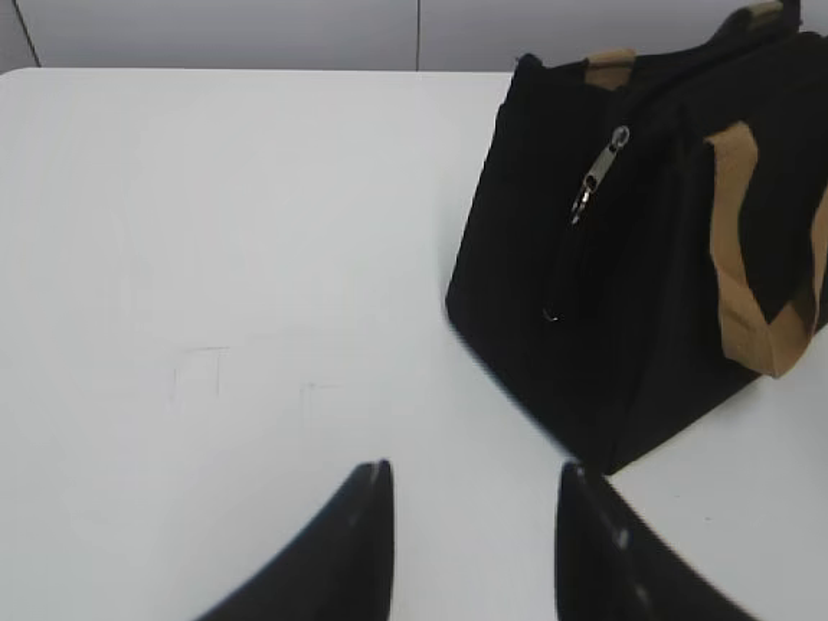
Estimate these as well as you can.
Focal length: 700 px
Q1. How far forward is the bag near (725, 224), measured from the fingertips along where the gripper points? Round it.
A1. 0.21 m.

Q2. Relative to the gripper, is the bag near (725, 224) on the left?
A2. No.

